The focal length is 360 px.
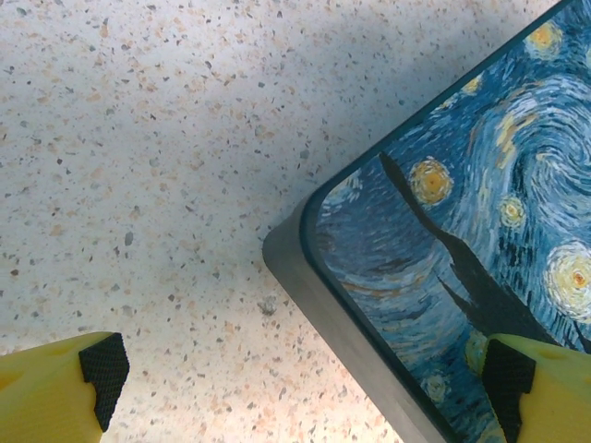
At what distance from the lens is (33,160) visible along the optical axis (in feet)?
0.463

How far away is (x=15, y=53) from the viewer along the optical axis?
5.73 inches

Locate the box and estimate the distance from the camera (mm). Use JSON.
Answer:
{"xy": [462, 232], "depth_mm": 98}

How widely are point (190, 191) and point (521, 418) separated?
13.4 centimetres

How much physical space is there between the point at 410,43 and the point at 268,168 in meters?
0.110

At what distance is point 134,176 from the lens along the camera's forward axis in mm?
150

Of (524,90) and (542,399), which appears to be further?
(524,90)

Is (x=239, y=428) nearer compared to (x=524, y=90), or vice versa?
(x=524, y=90)

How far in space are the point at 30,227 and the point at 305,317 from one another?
115mm

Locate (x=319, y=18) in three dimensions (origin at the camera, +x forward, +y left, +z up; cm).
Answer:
(18.4, -1.3, 10.4)

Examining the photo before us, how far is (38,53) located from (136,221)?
0.268ft

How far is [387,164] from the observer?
0.096 metres

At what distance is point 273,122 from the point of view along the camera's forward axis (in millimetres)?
169

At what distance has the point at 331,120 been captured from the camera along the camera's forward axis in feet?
0.579

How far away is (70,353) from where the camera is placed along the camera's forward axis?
0.077 metres

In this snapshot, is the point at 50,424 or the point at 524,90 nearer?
the point at 50,424

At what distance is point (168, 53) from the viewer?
0.530 ft

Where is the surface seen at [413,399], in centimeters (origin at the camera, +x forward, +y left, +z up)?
(8.8, -2.9, -4.4)
